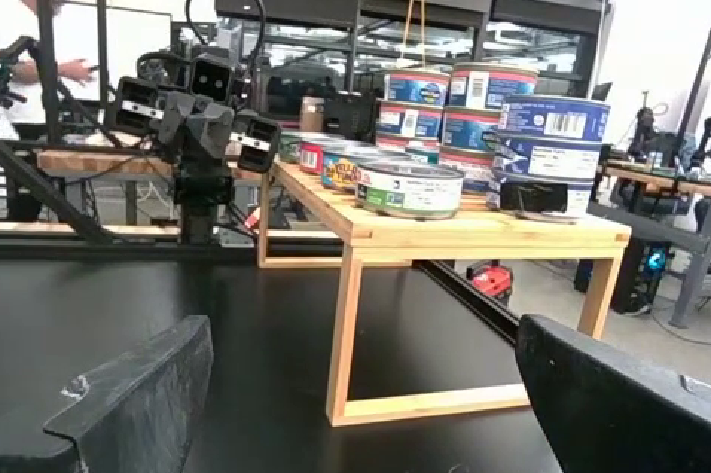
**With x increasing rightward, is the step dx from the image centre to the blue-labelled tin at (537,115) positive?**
Yes.

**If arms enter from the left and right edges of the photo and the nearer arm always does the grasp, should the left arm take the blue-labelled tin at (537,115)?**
No.

